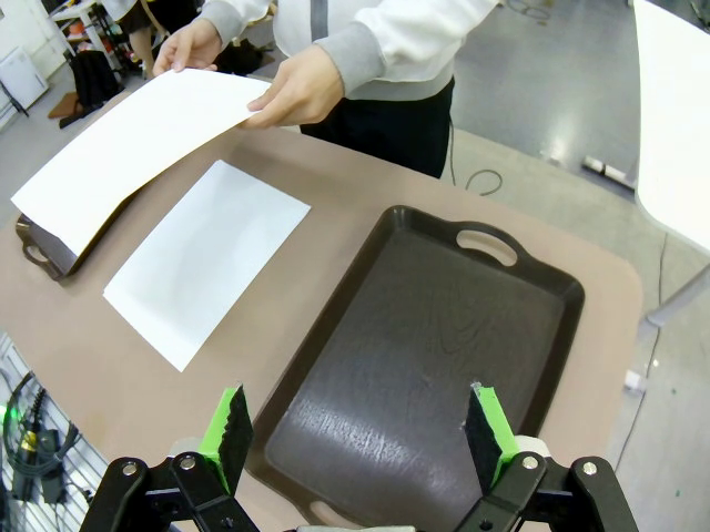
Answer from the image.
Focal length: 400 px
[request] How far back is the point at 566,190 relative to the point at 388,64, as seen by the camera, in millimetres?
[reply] That's about 1233 millimeters.
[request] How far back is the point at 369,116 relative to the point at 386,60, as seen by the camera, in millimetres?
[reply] That's about 274 millimeters.
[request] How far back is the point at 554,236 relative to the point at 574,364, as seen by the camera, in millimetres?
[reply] That's about 81 millimeters.
